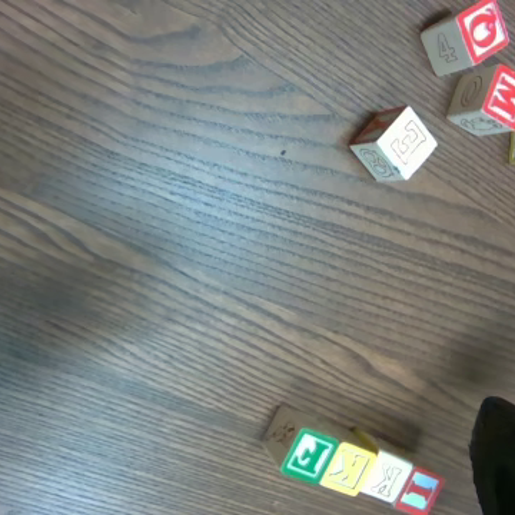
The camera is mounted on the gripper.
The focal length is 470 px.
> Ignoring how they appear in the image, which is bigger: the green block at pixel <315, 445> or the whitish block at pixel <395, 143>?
The whitish block.
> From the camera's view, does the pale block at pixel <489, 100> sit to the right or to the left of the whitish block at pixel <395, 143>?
Right.
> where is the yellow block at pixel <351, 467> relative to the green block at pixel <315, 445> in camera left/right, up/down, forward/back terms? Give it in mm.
24 mm right, 17 mm down, 10 mm forward.
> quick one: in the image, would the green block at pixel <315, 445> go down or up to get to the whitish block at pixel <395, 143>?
Up.
